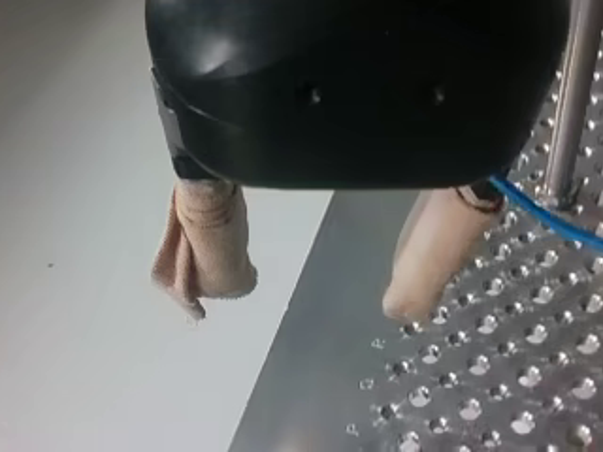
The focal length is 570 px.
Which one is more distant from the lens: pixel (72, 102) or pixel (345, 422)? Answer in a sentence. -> I'd go with pixel (72, 102).
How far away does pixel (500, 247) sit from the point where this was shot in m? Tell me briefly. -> Somewhere near 0.28 metres.
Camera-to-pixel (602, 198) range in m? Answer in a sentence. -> Pixel (602, 198) sits about 0.28 metres away.
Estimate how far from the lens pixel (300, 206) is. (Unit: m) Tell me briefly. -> Somewhere near 1.24 metres.
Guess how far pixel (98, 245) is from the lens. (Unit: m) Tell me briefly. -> Depth: 1.33 metres.
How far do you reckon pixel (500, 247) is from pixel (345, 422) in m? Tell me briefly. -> Best guess: 0.11 metres.
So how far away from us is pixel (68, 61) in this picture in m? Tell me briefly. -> 1.86 metres or so.
